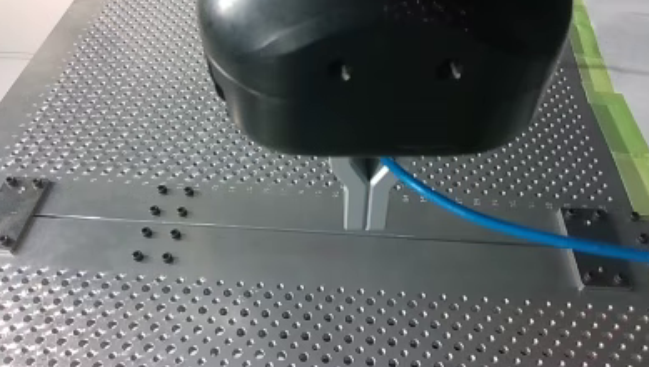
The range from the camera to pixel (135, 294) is 49 centimetres.
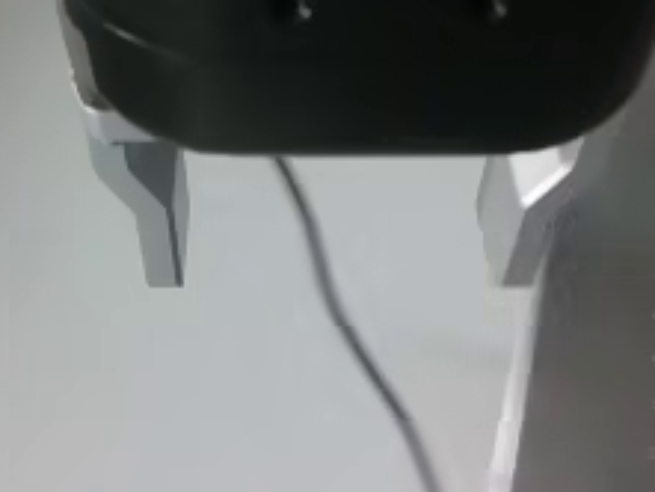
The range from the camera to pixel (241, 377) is 39 centimetres.
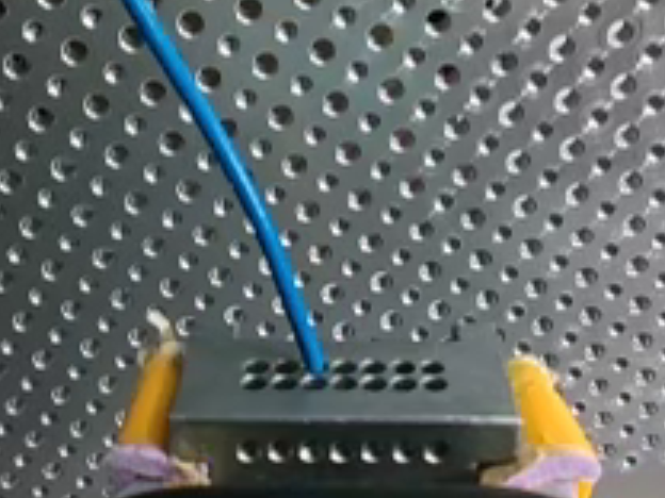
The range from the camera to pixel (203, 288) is 38 centimetres.
